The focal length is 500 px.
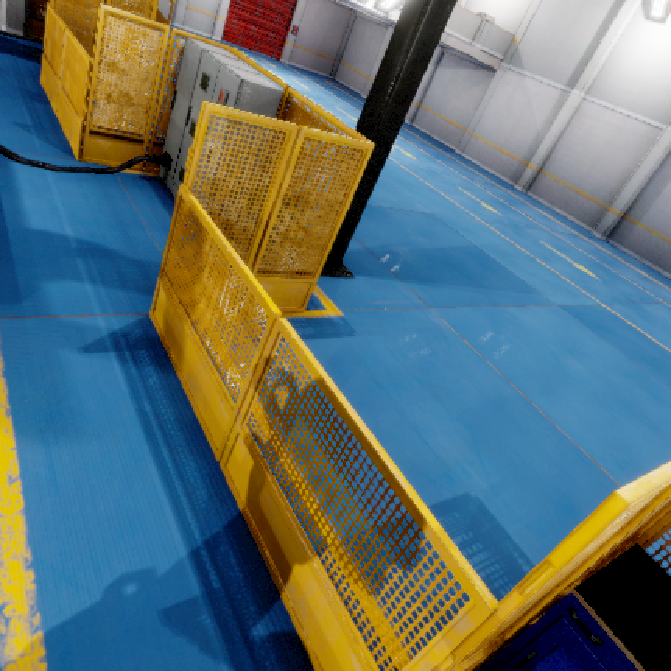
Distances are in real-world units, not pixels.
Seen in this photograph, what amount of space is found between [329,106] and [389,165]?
7.23m

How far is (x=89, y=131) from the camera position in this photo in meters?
7.31

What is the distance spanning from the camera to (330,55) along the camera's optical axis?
29768mm

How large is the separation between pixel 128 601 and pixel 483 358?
5.64m

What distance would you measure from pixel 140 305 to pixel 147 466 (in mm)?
2099

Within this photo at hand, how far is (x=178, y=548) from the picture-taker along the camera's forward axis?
3.36 m

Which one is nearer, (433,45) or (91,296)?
(91,296)

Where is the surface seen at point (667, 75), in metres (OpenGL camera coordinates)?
(11.23, 8.89, -17.18)

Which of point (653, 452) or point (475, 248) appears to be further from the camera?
point (475, 248)

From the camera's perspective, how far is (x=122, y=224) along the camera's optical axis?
254 inches

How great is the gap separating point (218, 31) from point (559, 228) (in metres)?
20.2

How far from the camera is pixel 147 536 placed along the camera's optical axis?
10.9 ft

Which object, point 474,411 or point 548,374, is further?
point 548,374

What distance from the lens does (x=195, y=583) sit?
3.23 m

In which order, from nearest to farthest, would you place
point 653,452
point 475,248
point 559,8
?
1. point 653,452
2. point 475,248
3. point 559,8

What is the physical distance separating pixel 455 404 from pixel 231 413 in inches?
126

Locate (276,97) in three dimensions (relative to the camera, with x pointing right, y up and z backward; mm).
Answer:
(-784, 3116, -6318)

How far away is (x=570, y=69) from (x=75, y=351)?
2181 cm

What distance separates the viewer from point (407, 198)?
520 inches

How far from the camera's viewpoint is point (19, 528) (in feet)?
10.00

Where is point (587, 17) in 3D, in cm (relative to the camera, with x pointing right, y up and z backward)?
(955, 1214, -1896)

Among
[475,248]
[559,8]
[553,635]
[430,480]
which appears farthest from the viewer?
[559,8]

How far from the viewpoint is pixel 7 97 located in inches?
334
